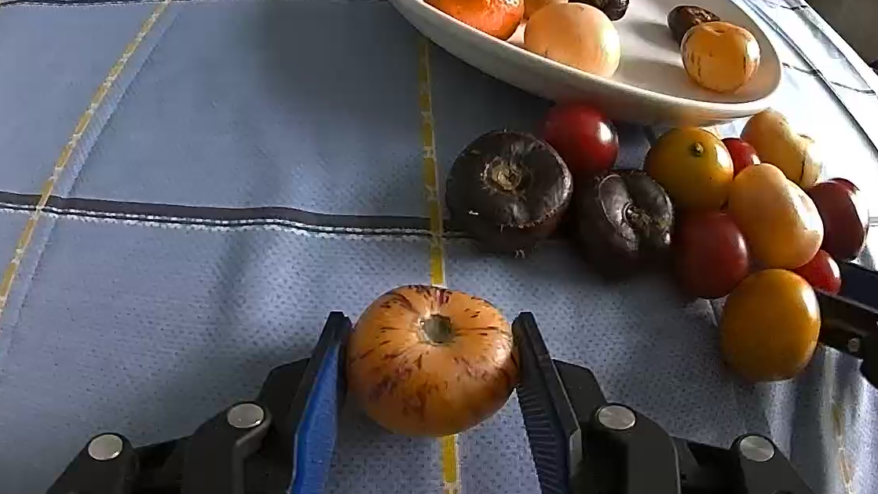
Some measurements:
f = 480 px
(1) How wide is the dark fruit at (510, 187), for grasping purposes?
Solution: The true width of the dark fruit at (510, 187) is 4.0 centimetres.
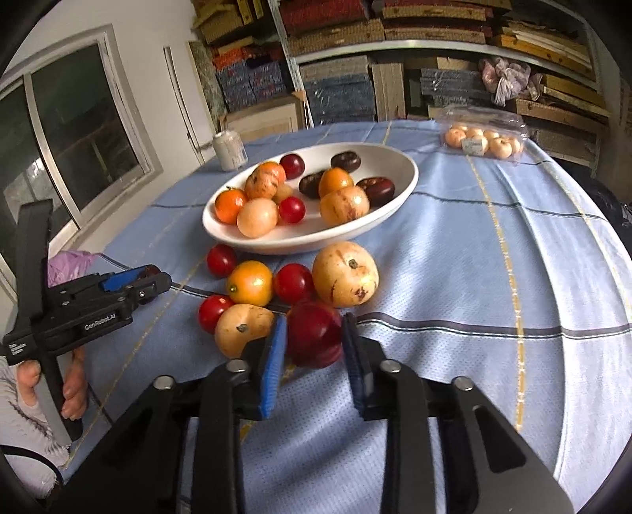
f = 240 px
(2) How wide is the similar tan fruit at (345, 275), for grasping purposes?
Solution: The true width of the similar tan fruit at (345, 275) is 4.4 centimetres.
